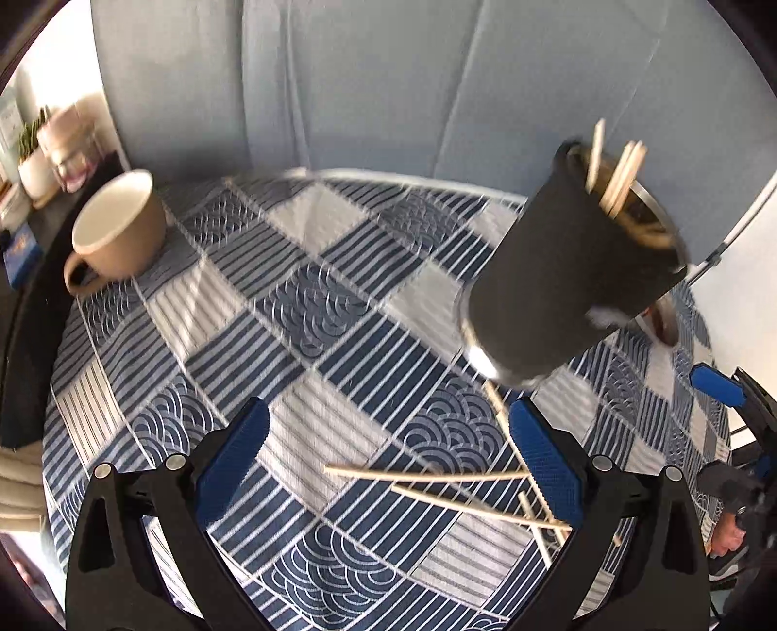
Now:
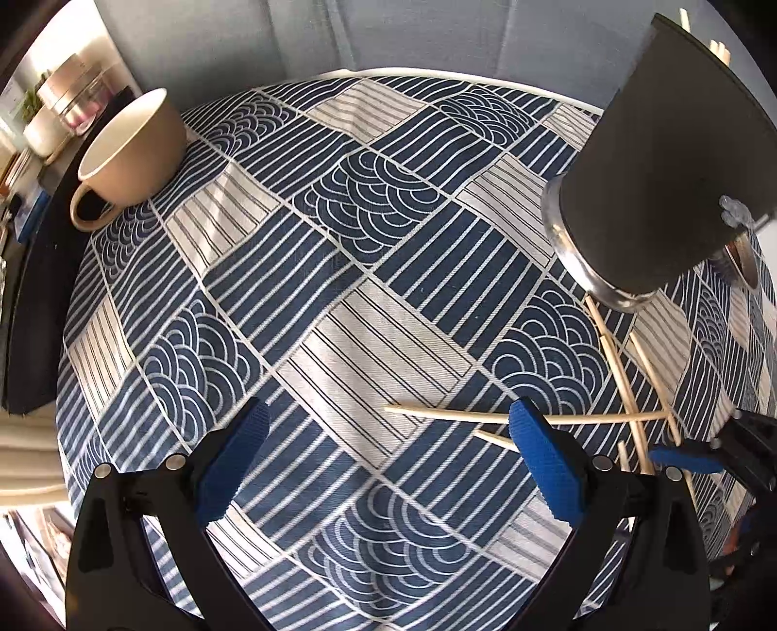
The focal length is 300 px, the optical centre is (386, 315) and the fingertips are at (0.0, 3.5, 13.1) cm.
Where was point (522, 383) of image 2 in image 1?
[428, 451]
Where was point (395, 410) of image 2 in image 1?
[331, 471]
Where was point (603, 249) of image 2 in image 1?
[503, 343]
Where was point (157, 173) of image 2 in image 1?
[141, 254]
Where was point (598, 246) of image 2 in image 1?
[498, 341]
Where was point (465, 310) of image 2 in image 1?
[384, 397]
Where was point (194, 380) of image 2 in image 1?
[178, 444]
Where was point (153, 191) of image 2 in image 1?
[137, 271]
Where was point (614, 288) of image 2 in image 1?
[513, 373]
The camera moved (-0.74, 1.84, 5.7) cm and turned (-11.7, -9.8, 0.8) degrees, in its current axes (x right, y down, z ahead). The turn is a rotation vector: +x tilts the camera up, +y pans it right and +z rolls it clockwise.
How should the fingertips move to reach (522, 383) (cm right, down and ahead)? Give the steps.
In image 1: (428, 451)
Lens distortion: too large to triangulate
Estimated depth ≈ 14.4 cm
Right of the camera ≈ 7.1 cm
Down from the camera ≈ 3.6 cm
From the fingertips = (right, down, depth) - fingertips = (7.1, 3.6, 14.4) - (0.0, 3.5, 13.1) = (7.1, 0.1, 1.3) cm
Between the fingers? no
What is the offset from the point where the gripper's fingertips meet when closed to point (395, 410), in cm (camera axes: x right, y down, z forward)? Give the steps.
In image 1: (331, 471)
Lens distortion: too large to triangulate
Estimated depth ≈ 14.0 cm
Right of the camera ≈ 0.4 cm
Down from the camera ≈ 4.6 cm
From the fingertips = (right, down, depth) - fingertips = (0.4, 4.6, 14.0) - (0.0, 3.5, 13.1) = (0.4, 1.1, 0.9) cm
Between the fingers? maybe
